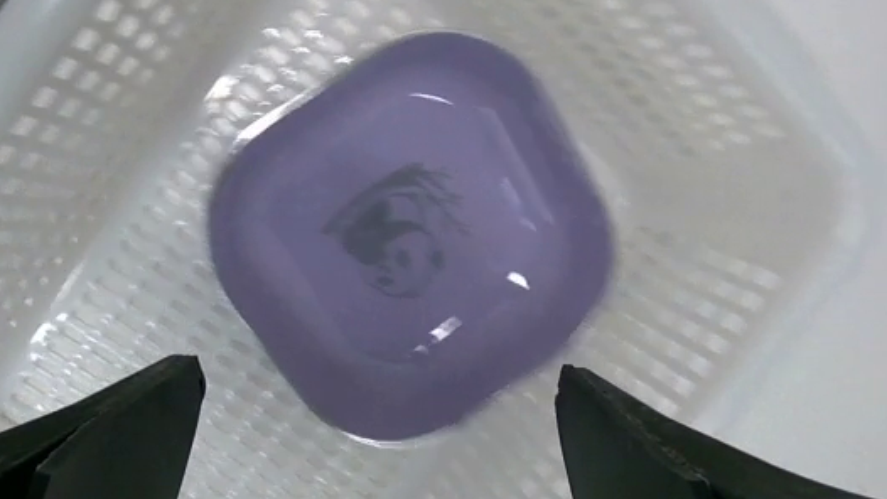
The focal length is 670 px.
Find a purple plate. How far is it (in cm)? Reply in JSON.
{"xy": [410, 233], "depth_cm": 28.1}
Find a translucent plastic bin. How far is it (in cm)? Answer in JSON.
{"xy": [36, 263], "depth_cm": 26.0}
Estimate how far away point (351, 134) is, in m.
0.269
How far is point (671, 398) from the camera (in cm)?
25.7
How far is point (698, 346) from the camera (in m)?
0.260
